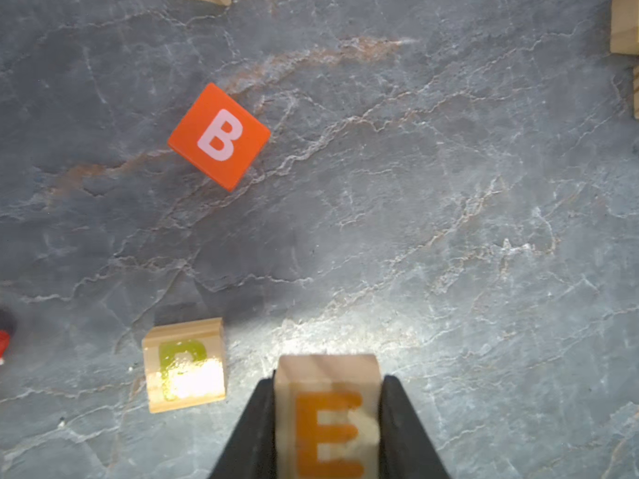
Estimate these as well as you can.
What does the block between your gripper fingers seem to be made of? It seems to be made of light-coloured wood.
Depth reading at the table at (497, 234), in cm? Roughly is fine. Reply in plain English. The depth is 17 cm.
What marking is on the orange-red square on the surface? It has a white letter B on it.
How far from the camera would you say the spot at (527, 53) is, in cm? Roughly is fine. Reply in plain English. Maybe 16 cm.
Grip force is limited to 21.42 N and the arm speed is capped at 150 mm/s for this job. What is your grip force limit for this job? 21.42 N
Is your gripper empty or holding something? Holding a block
